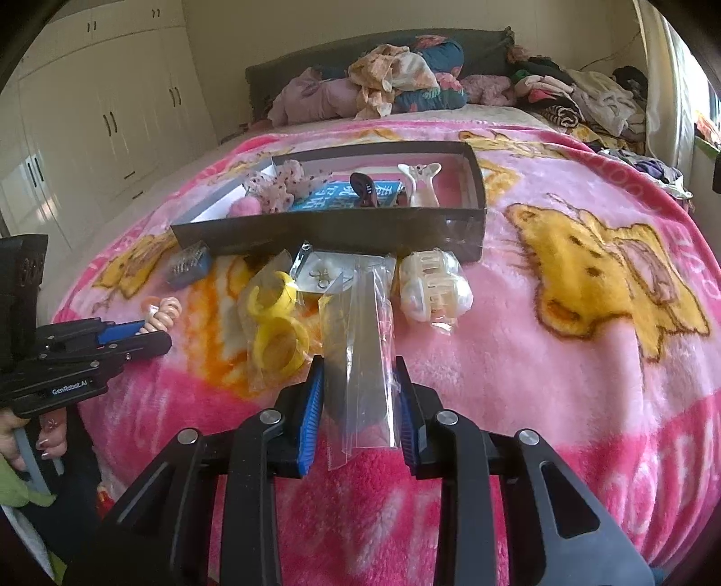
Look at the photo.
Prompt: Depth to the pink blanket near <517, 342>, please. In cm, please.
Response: The pink blanket near <517, 342> sits about 13 centimeters away.

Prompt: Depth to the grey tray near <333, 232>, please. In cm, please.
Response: The grey tray near <333, 232> sits about 19 centimeters away.

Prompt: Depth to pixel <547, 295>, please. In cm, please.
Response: Pixel <547, 295> sits about 14 centimeters away.

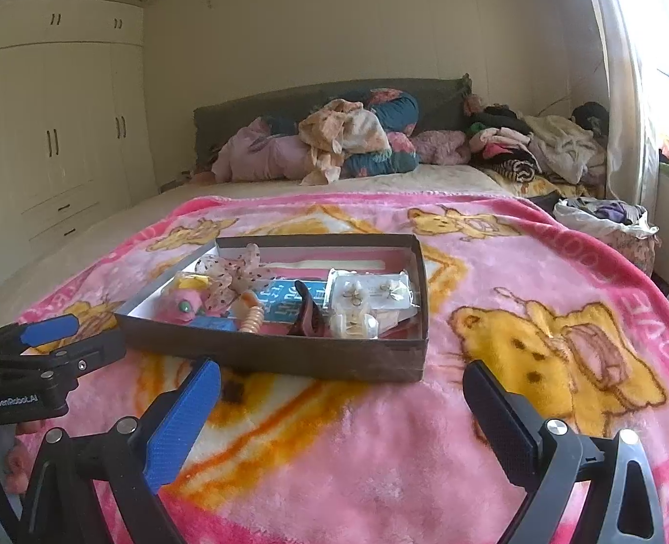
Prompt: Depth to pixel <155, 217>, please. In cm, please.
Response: Pixel <155, 217> sits about 101 centimeters away.

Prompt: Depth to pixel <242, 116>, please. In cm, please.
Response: Pixel <242, 116> sits about 202 centimeters away.

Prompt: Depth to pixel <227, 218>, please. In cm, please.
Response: Pixel <227, 218> sits about 69 centimeters away.

